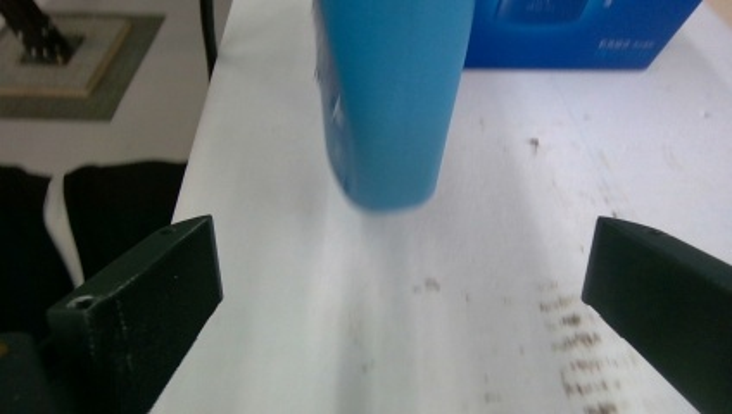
Which one is more in the foreground, the surface at (168,230) or the blue box located at (570,33)? The surface at (168,230)
Which one is more in the foreground, the surface at (38,145) or the surface at (159,344)? The surface at (159,344)
Which one is more in the foreground, the surface at (475,43) or the surface at (19,109)? The surface at (475,43)
Which one is more in the foreground, the surface at (189,128) or the surface at (631,164)? The surface at (631,164)
Q: distance between the blue box located at (570,33) and the surface at (631,164)? Spell it out. Twelve centimetres
